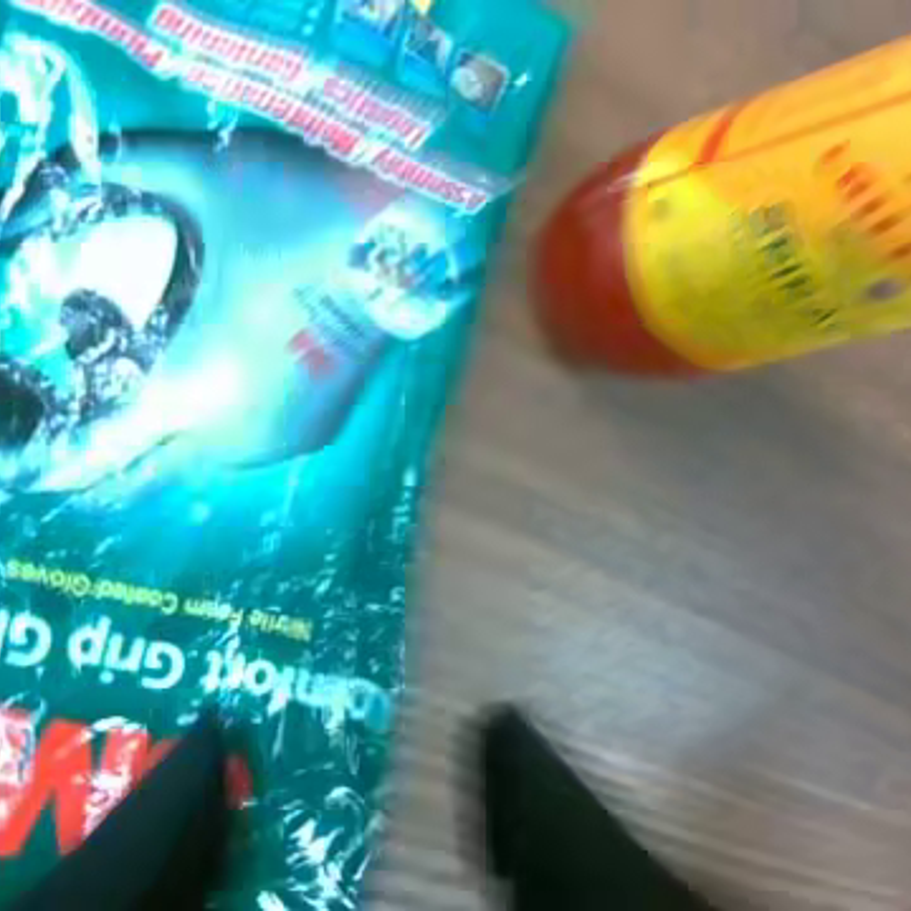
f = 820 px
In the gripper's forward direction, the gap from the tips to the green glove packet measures 92 mm.
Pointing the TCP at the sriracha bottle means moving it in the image up.
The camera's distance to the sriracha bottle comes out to 146 mm.
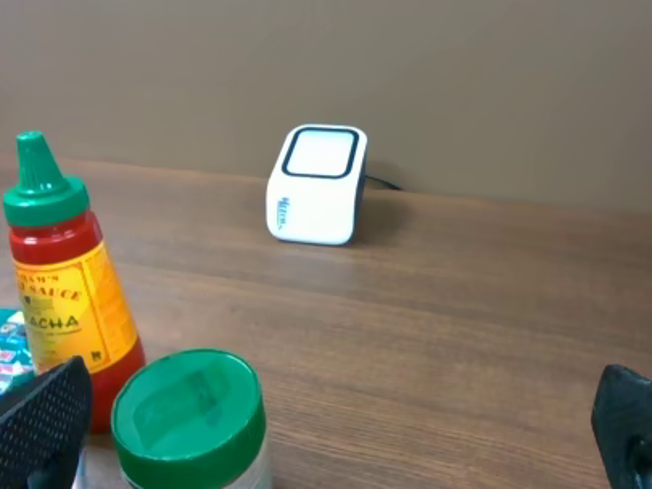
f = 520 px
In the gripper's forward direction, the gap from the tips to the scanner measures 399 mm.
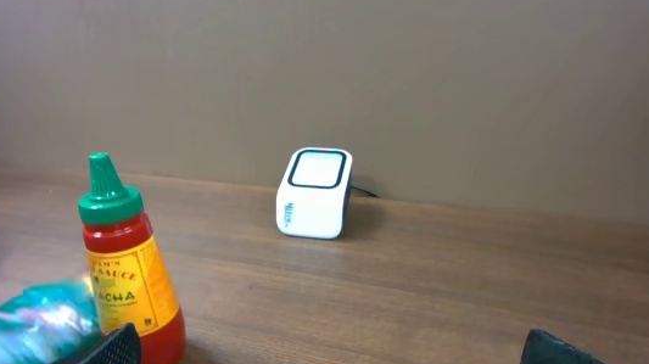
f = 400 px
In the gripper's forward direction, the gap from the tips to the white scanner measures 400 mm.
